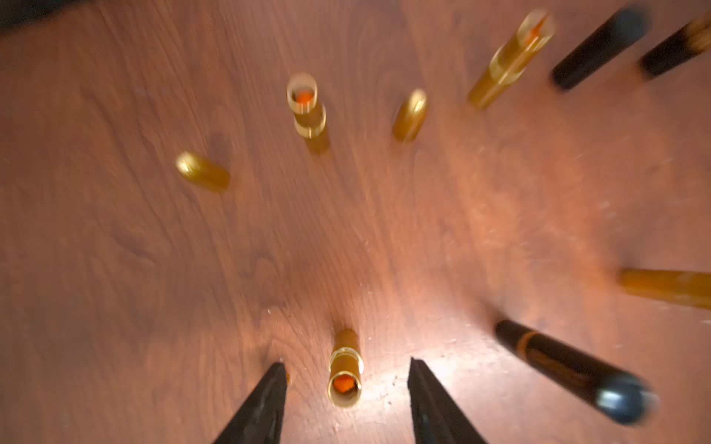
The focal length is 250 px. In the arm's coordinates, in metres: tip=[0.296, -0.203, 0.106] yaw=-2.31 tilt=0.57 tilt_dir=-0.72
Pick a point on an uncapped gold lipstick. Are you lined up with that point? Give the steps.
Uncapped gold lipstick: pixel (344, 369)
Spot straight below the gripper: (351, 315)
Offset right in the image ≈ -0.003 m
Offset up in the image ≈ -0.013 m
Image right, in the arm's axes = (cos(yaw), sin(yaw)) = (cos(-2.31), sin(-2.31)) = (-0.674, -0.739)
Image up, in the arm's axes = (-sin(yaw), cos(yaw)) = (0.739, -0.674)
Move = offset right × image right + offset up × image up = -0.003 × (-0.674, -0.739) + (-0.013) × (0.739, -0.674) = (-0.008, 0.011) m
Target = tip + move = (0.296, -0.203) + (-0.008, 0.011) = (0.288, -0.192) m
Distance to move = √((-0.008)² + 0.011²) = 0.014 m
Lined up (within 0.02 m)? 0.014 < 0.02, so yes
